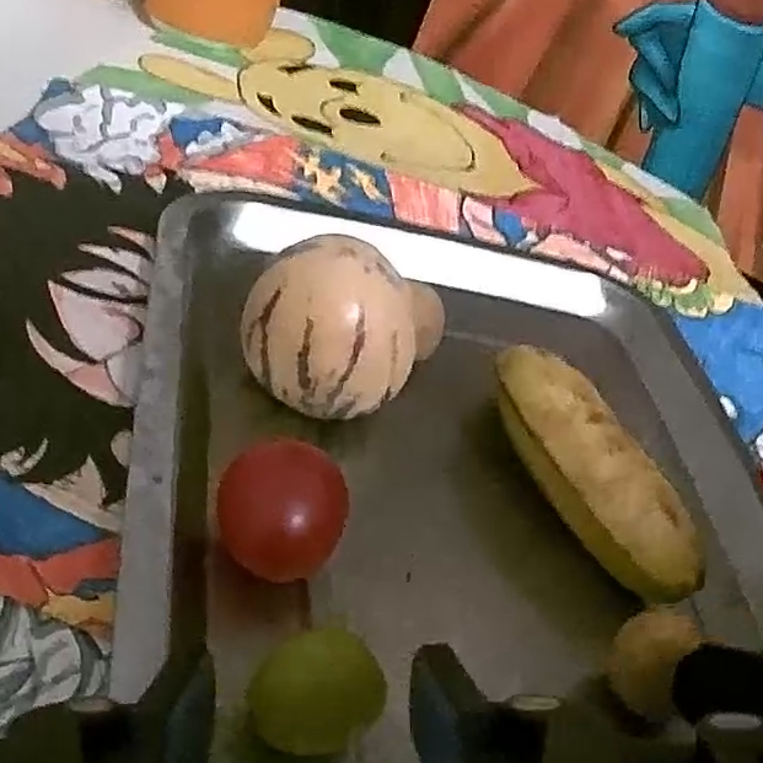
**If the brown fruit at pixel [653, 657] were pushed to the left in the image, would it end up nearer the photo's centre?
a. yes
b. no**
a. yes

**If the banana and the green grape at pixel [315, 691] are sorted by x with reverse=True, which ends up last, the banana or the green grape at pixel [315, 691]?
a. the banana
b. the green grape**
b. the green grape

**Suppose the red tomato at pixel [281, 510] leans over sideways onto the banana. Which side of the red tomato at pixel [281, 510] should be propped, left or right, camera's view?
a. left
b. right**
b. right

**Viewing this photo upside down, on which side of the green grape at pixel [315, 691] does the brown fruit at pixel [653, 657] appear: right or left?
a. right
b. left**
b. left

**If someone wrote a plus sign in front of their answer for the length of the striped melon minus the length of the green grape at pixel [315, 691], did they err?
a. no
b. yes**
a. no

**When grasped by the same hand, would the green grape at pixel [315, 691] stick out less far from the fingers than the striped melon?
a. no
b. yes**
b. yes

